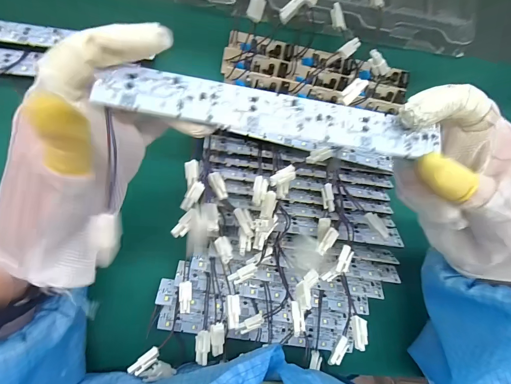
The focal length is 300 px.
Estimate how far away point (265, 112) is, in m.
0.16
